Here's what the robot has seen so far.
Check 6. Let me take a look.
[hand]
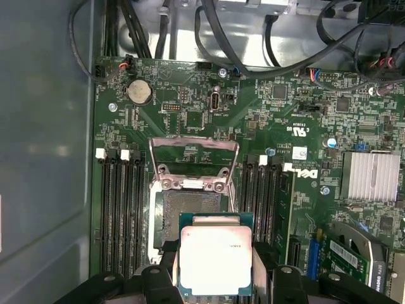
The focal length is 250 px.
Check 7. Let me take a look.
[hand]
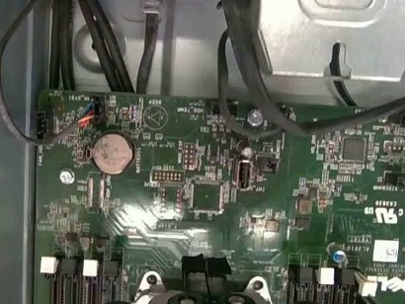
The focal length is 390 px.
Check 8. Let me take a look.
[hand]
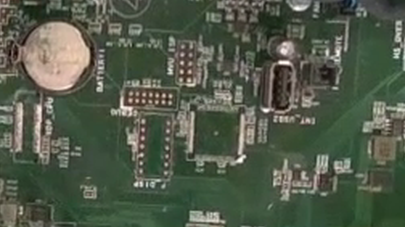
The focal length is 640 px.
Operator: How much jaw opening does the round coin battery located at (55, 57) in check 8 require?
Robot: Edge to edge, the round coin battery located at (55, 57) in check 8 spans 2.1 cm.
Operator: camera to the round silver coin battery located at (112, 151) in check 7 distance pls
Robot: Measured from the camera, the round silver coin battery located at (112, 151) in check 7 is 19.8 cm away.
